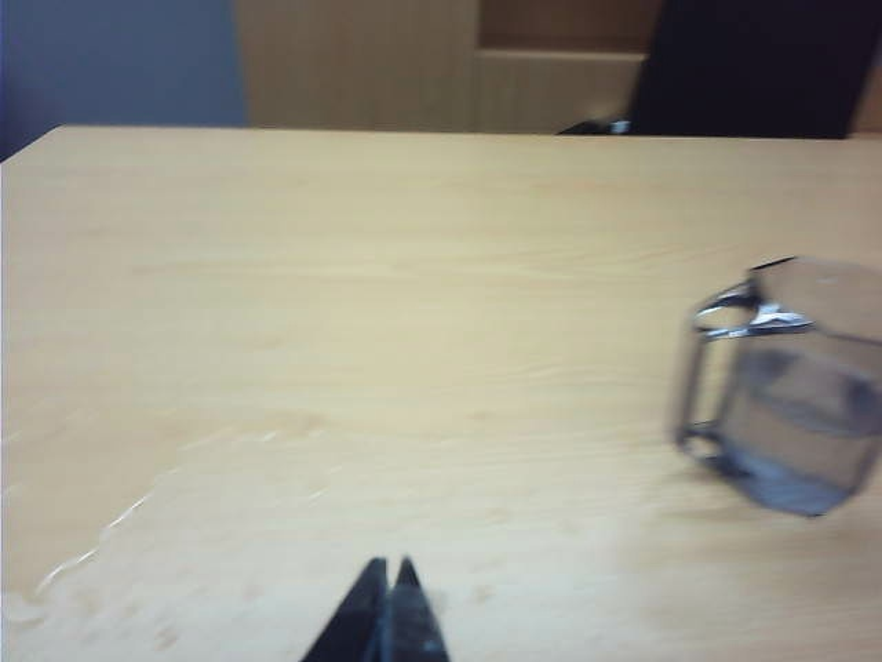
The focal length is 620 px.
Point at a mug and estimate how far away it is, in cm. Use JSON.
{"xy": [793, 400], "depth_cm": 26.4}
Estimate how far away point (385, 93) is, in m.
1.432
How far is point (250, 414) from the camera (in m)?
0.340
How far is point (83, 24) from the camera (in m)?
1.611
